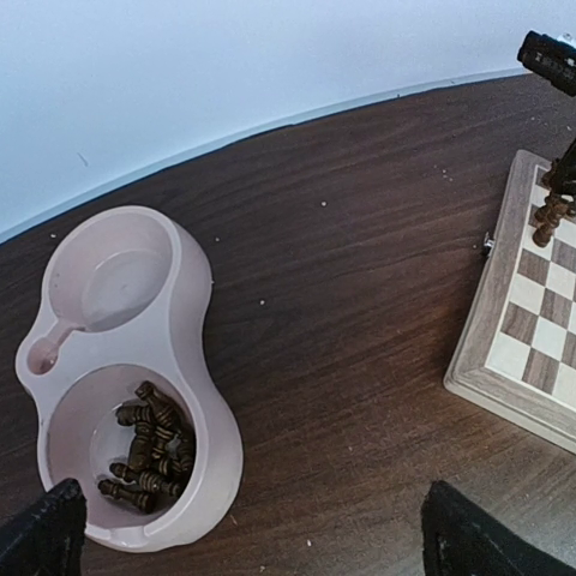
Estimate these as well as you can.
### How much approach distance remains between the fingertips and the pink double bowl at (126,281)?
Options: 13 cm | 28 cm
28 cm

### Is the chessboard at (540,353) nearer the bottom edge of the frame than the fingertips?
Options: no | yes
no

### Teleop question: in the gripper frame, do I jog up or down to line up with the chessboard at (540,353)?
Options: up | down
down

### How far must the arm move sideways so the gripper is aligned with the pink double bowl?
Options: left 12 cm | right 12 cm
left 12 cm

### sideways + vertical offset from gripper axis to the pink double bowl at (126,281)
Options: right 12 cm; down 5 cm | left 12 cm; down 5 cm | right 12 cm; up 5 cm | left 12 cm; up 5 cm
left 12 cm; down 5 cm

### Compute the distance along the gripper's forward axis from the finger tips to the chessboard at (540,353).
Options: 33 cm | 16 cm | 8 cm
16 cm

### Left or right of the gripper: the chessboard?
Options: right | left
right

